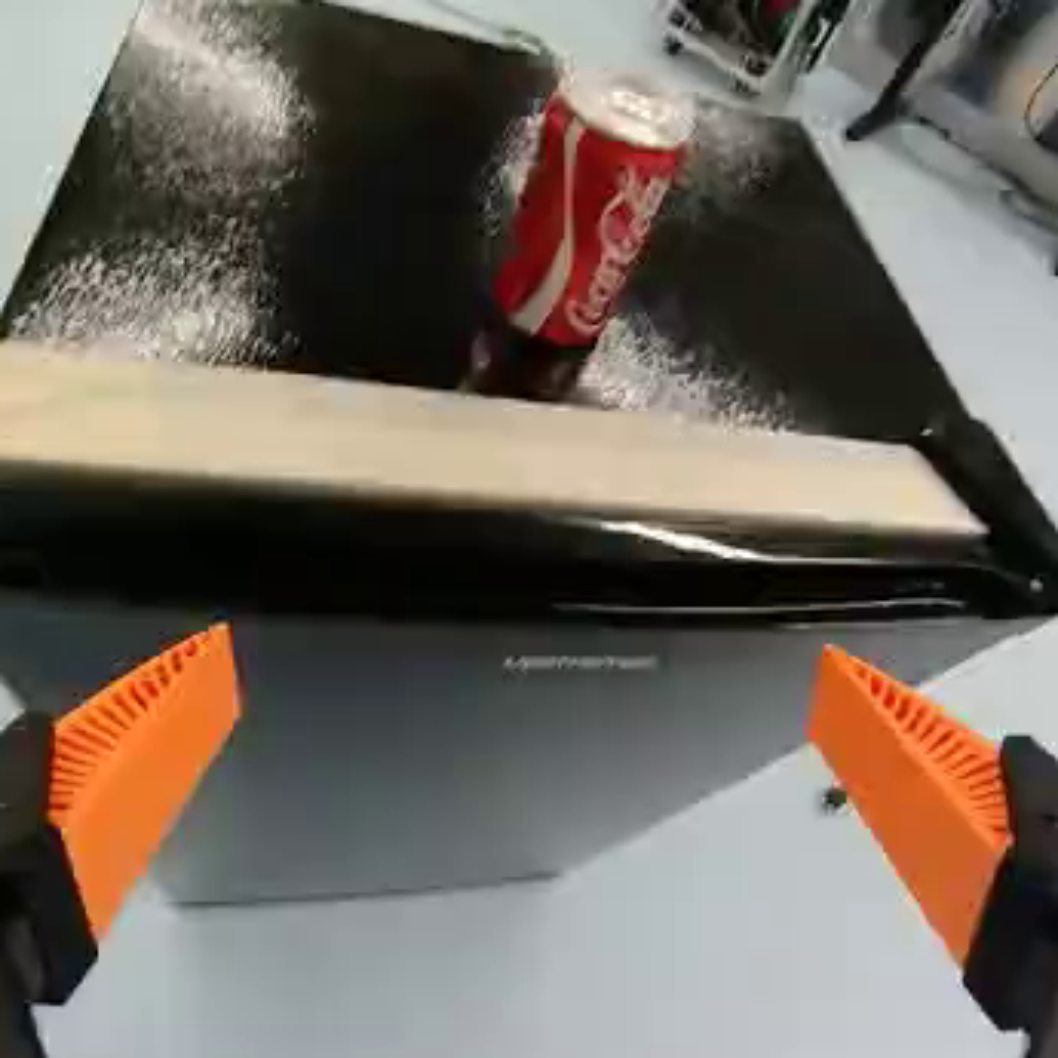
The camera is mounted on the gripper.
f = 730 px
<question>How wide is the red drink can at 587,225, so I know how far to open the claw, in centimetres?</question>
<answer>5.9 centimetres</answer>
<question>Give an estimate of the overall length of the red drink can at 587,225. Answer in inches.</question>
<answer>5.3 inches</answer>
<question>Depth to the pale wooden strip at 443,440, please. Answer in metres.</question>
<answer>0.308 metres</answer>
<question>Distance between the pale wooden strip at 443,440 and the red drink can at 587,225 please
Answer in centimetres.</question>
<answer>10.6 centimetres</answer>
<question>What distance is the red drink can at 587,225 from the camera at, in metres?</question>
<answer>0.299 metres</answer>
